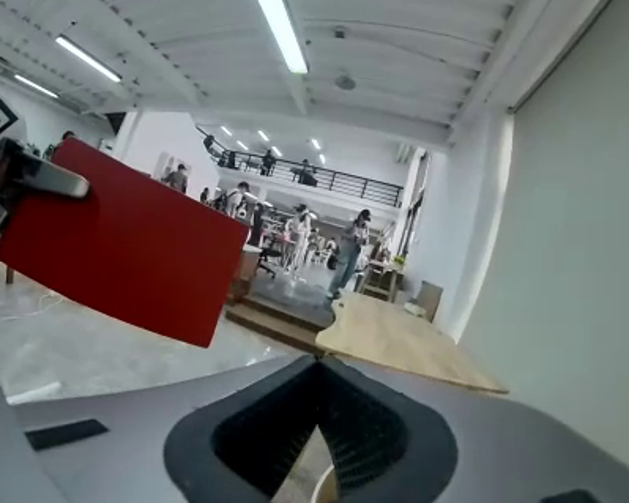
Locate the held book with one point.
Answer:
(117, 245)

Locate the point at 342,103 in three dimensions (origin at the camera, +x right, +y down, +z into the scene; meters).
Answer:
(0.360, -1.894, 2.718)

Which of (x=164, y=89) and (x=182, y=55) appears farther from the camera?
(x=164, y=89)

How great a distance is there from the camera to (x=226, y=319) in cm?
244.2

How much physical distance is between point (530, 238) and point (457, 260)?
62.4 centimetres

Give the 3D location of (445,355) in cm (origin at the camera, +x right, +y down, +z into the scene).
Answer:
(60.3, 48.9, 98.1)

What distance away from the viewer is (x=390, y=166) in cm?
459.3

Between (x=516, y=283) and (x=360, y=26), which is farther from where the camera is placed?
(x=360, y=26)

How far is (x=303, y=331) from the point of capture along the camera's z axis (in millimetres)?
2544

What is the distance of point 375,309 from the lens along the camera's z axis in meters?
1.60

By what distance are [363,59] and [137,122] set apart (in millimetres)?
4225

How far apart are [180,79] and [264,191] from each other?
8.872 feet

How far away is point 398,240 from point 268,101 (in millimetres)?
3491

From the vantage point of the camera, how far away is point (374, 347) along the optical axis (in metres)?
0.91

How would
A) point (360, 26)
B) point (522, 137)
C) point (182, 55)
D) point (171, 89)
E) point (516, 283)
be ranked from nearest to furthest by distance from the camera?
point (516, 283) < point (522, 137) < point (360, 26) < point (182, 55) < point (171, 89)

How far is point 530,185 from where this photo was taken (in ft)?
3.75

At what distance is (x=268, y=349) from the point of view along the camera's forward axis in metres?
2.13

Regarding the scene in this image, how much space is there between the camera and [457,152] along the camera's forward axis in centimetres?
223.3
